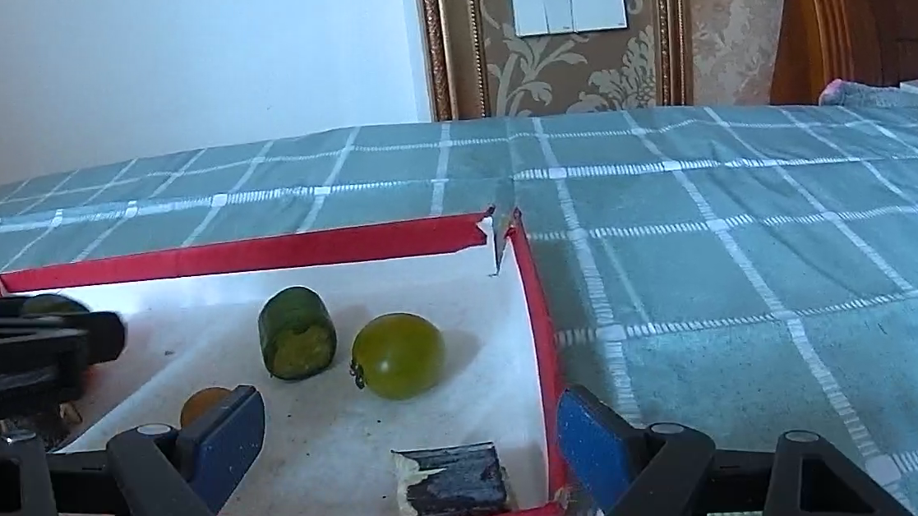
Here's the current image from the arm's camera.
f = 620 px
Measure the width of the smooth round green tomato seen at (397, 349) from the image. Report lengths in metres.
0.036 m

